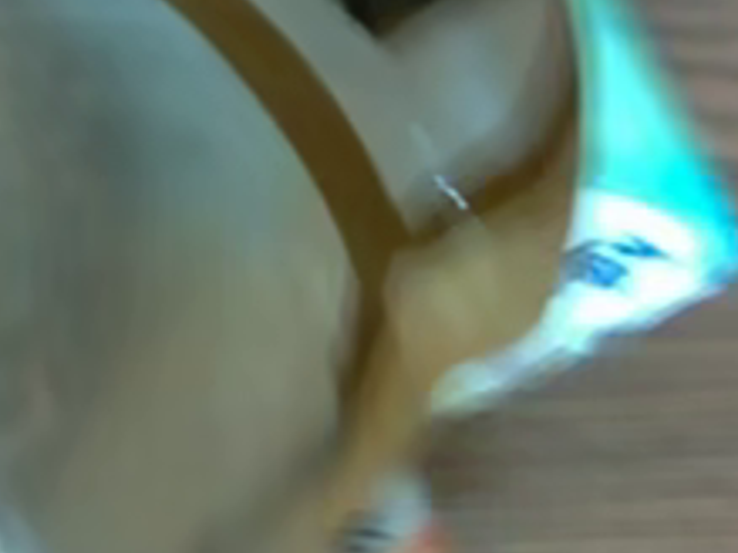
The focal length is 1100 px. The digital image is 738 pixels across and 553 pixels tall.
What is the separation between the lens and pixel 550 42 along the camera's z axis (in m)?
0.164

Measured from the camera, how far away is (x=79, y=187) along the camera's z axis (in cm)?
16.3

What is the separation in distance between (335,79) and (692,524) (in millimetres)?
111

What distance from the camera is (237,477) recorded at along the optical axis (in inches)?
6.73

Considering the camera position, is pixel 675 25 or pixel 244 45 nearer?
pixel 244 45

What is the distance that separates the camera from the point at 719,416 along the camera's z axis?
0.208 m

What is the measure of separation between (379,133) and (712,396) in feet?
0.268

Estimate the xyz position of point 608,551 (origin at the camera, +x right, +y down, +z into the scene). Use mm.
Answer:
(43, 51, 216)

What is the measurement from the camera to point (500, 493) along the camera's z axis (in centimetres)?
20.7

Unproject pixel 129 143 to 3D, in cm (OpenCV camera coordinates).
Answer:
(-3.6, -2.0, 16.2)

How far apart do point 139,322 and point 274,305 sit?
21 mm

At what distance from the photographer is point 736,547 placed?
220 mm

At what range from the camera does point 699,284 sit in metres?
0.195

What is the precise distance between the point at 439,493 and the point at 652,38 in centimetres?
8.4

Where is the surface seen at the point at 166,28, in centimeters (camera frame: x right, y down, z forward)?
(-2.9, -3.5, 15.6)

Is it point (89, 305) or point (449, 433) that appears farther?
point (449, 433)

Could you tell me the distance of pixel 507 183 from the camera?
16.7cm

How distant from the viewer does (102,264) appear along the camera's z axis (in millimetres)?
166

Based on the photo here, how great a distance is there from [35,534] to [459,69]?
95 mm

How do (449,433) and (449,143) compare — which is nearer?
(449,143)

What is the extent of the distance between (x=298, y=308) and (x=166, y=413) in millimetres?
26
